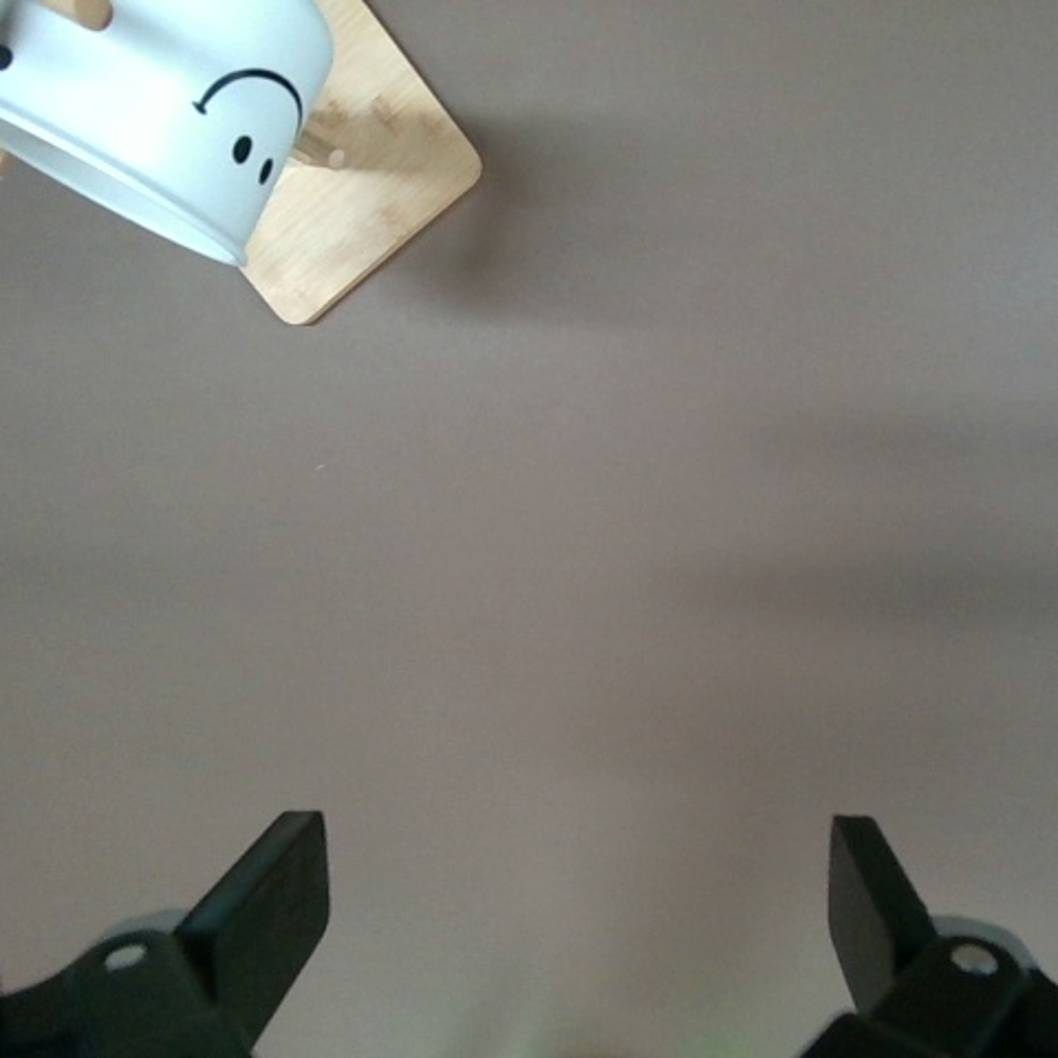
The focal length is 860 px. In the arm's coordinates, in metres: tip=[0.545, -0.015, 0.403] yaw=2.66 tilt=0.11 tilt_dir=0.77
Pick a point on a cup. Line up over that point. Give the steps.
Cup: pixel (166, 113)
Going straight down, the gripper lands at: (638, 514)
Offset right in the image ≈ -0.131 m
Offset up in the image ≈ 0.170 m
Image right, in the arm's axes = (cos(yaw), sin(yaw)) = (cos(2.66), sin(2.66)) = (-0.886, 0.463)
Image up, in the arm's axes = (-sin(yaw), cos(yaw)) = (-0.463, -0.886)
Move = offset right × image right + offset up × image up = -0.131 × (-0.886, 0.463) + 0.170 × (-0.463, -0.886) = (0.037, -0.211) m
New position = tip + move = (0.545, -0.015) + (0.037, -0.211) = (0.582, -0.226) m
Distance to move = √(0.037² + (-0.211)²) = 0.214 m
Already lined up (within 0.02 m)? 0.214 ≥ 0.02, so no
